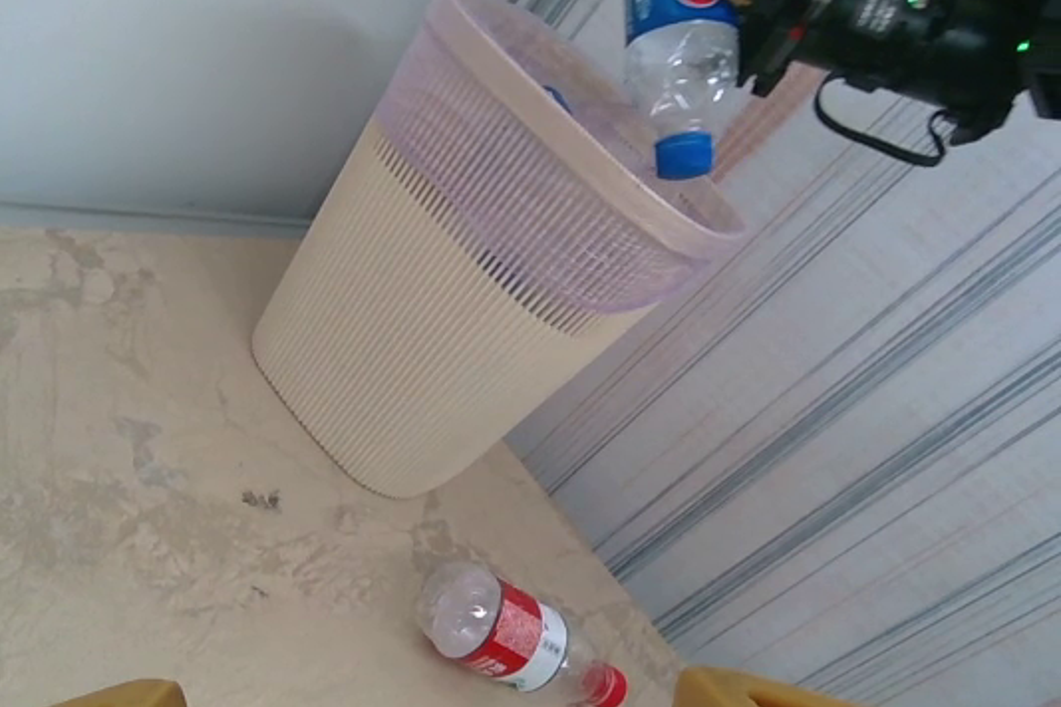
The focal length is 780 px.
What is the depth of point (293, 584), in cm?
49.3
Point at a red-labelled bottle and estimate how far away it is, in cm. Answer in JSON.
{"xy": [489, 626], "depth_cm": 48.3}
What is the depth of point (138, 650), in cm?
40.2
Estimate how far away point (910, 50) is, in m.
0.40
